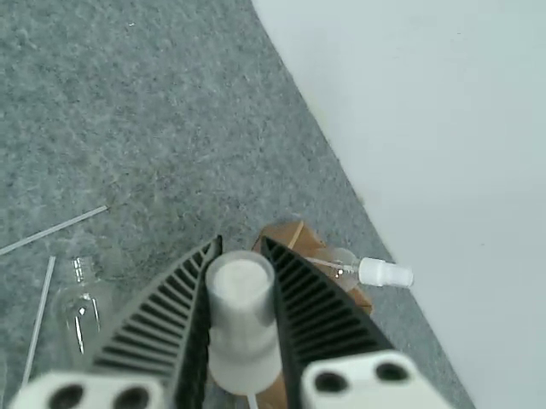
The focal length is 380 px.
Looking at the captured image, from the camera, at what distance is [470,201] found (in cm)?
45.8

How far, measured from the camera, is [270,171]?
37.2 centimetres

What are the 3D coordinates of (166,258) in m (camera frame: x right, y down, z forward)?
(-0.082, 0.039, 0.298)

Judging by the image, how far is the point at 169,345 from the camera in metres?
0.09

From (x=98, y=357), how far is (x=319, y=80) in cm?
41.6

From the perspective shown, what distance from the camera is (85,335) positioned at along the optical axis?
0.836ft

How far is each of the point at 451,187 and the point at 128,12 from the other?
385 millimetres

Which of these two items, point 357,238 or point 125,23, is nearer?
point 125,23

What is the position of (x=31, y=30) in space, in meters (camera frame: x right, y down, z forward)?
(-0.162, -0.120, 0.258)

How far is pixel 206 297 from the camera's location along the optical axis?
0.363 feet

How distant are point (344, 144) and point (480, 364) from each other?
0.40 metres

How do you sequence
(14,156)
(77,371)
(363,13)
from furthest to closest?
(363,13) > (14,156) > (77,371)

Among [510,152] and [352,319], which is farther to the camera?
[510,152]

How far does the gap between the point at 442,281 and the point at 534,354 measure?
151 mm

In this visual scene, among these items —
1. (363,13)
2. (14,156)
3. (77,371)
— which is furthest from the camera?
(363,13)

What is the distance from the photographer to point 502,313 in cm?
51.8

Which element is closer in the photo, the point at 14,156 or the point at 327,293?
the point at 327,293

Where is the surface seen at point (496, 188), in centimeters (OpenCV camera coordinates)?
(24.9, -2.2, 43.0)

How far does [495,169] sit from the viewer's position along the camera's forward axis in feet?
1.37

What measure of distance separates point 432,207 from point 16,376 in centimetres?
45.4

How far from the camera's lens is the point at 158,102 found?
0.31m

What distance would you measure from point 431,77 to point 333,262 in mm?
228

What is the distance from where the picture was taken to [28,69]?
25.5 centimetres
